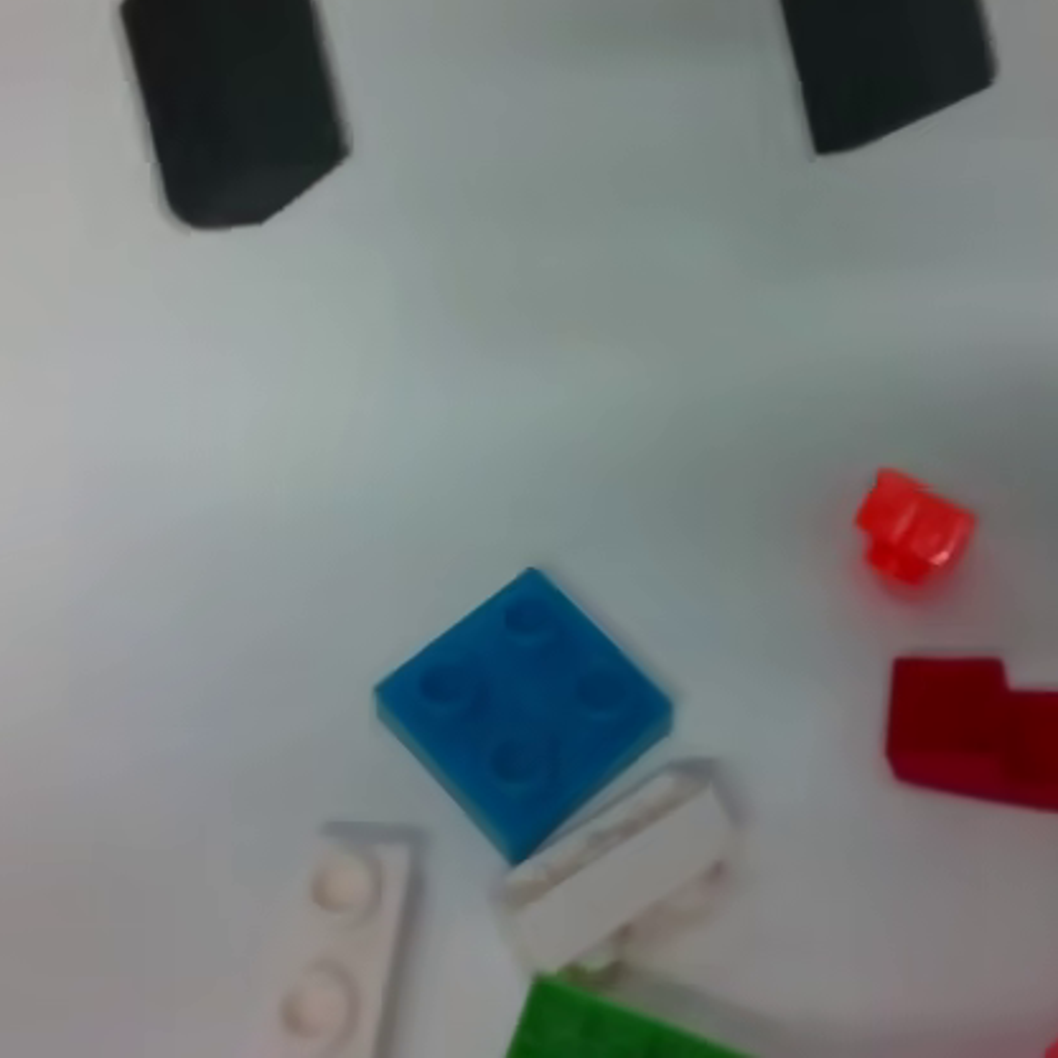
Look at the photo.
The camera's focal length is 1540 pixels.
- How wide do my fingers need to spread to hold the small red block at pixel column 916, row 530 (inches)?
- ~0.6 inches
- Give me the depth of the small red block at pixel column 916, row 530. Report lengths in inches.
- ~9.2 inches
